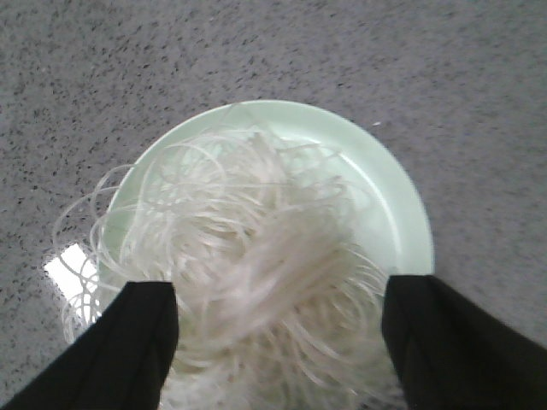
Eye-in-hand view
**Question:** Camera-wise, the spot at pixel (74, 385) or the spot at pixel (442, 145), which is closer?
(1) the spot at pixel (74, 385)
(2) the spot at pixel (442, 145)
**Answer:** 1

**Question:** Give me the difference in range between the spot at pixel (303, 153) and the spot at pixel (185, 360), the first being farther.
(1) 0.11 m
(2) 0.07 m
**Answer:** 2

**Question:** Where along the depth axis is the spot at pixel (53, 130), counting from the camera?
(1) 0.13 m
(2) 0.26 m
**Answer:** 2

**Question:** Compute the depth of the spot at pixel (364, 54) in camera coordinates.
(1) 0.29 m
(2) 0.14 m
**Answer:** 1

